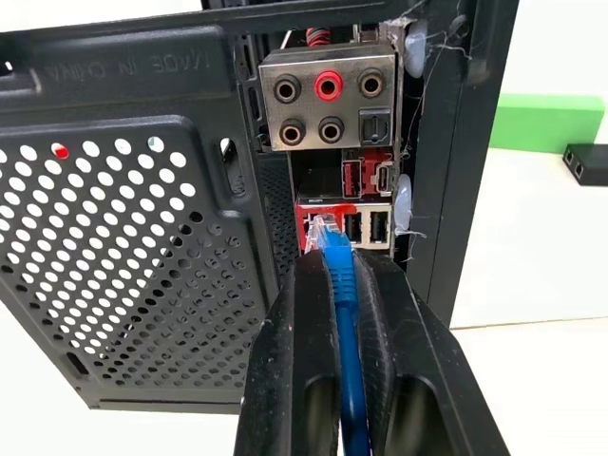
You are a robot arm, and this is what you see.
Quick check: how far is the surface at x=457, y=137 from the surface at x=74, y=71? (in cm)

about 11.0 centimeters

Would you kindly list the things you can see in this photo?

I can see a black computer case with a panel of ports, a blue cable, a black gripper, a green block and a small black object.

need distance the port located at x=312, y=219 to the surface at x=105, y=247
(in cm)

about 7.8 centimeters

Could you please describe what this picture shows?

A black gripper holds a blue cable up to the ports of a black computer case with a perforated panel, with a green block and a small black object off to the right.

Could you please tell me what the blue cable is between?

The black gripper's fingers.

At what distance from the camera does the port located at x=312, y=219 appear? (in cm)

about 13.2 centimeters

